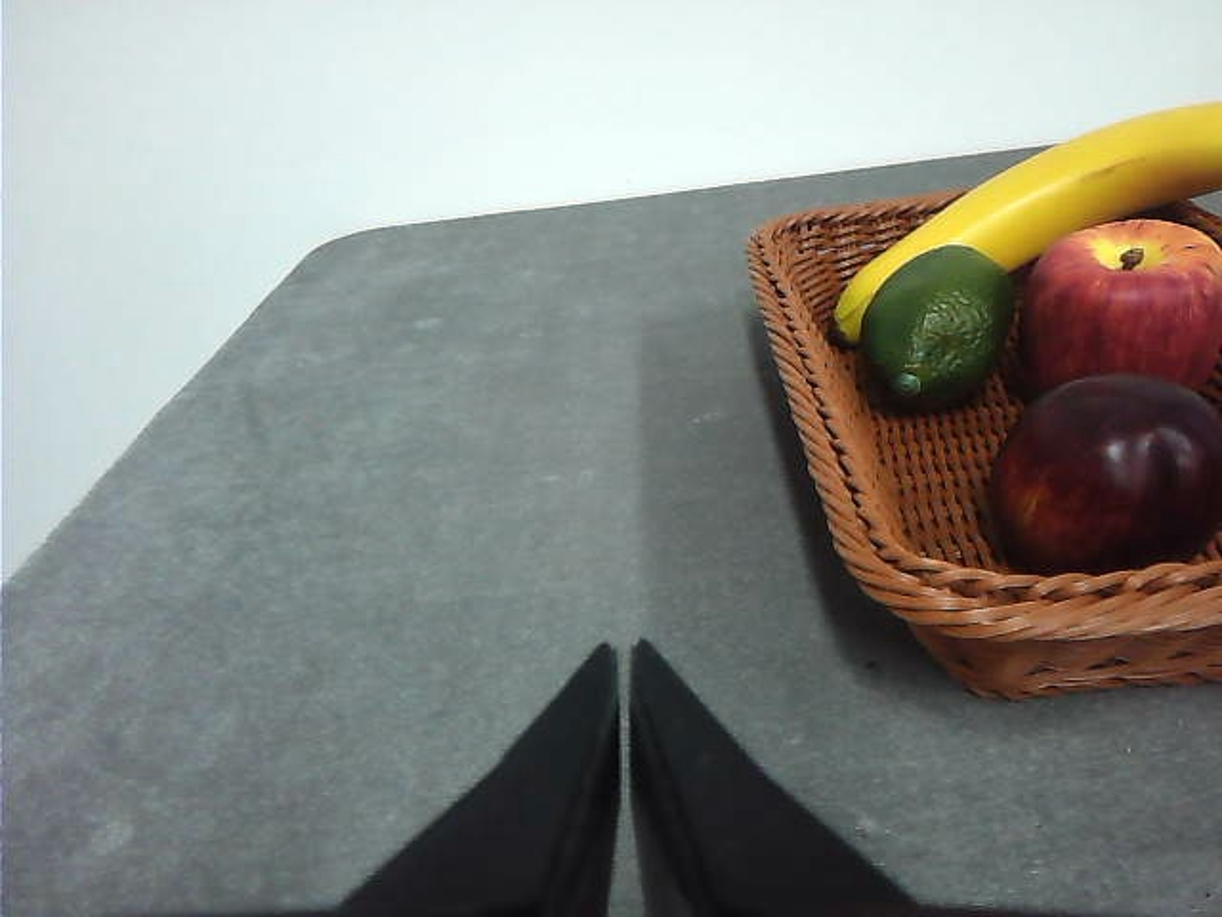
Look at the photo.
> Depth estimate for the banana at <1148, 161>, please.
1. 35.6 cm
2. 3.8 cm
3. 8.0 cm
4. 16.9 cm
1. 35.6 cm
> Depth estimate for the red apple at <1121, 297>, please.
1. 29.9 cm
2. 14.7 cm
1. 29.9 cm
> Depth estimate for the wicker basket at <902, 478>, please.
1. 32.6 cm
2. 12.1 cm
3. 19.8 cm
1. 32.6 cm
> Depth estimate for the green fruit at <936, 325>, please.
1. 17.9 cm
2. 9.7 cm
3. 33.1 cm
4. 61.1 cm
3. 33.1 cm
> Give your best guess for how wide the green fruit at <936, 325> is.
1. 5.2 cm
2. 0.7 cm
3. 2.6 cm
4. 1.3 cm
1. 5.2 cm
